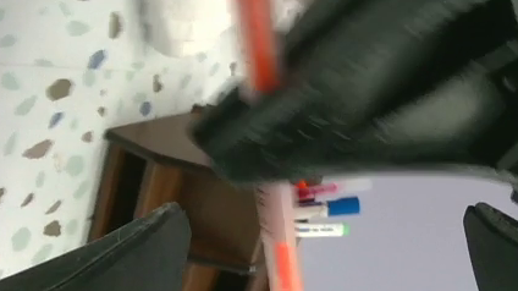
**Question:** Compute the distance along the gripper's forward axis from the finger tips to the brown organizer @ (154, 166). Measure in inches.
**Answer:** 5.3

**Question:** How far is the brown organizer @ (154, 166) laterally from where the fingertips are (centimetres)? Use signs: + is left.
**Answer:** 12.7

